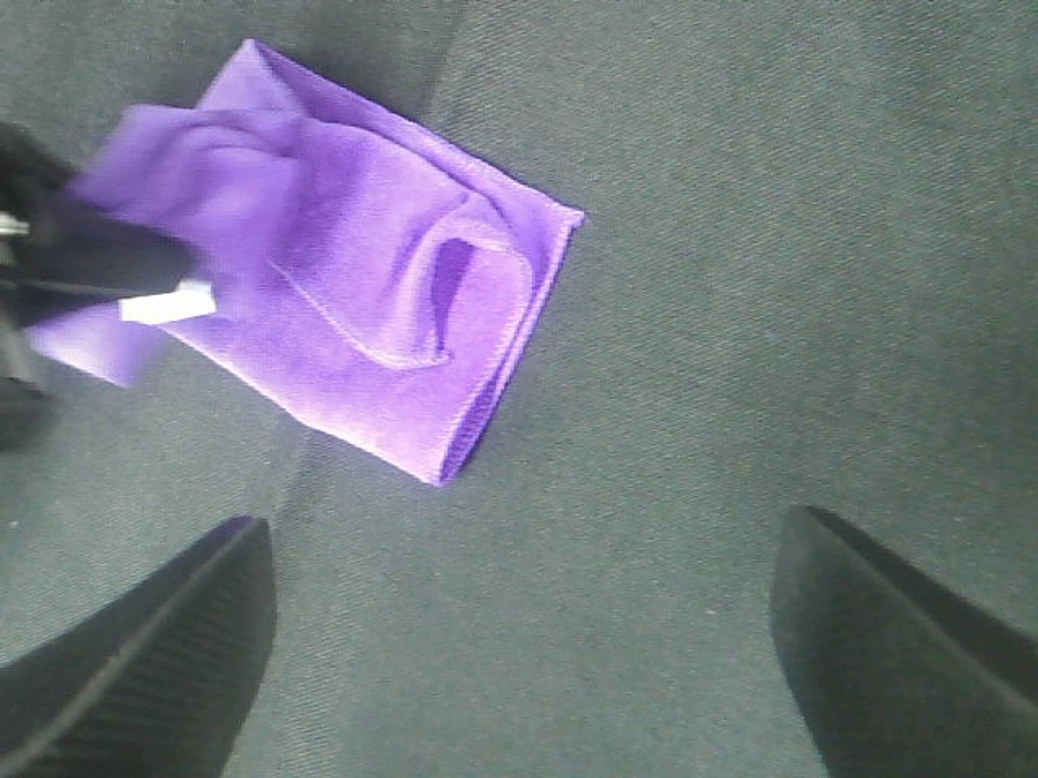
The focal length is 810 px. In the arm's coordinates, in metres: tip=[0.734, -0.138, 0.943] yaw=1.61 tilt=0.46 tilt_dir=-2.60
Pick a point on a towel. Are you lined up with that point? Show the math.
Towel: at (380, 266)
Going straight down, the gripper lands at: (630, 459)
Error right in the picture: about -0.103 m
Error up in the picture: about 0.079 m
Picture right, in the arm's axes = (cos(yaw), sin(yaw)) = (cos(1.61), sin(1.61)) = (-0.039, 0.999)
Picture up, in the arm's axes = (-sin(yaw), cos(yaw)) = (-0.999, -0.039)
Move = error right * picture right + error up * picture up = -0.103 * (-0.039, 0.999) + 0.079 * (-0.999, -0.039) = (-0.075, -0.106) m
New position = tip + move = (0.734, -0.138) + (-0.075, -0.106) = (0.659, -0.244) m
Distance to move = sqrt((-0.075)^2 + (-0.106)^2) = 0.130 m
Lined up (within 0.02 m)? 0.130 >= 0.02, so no
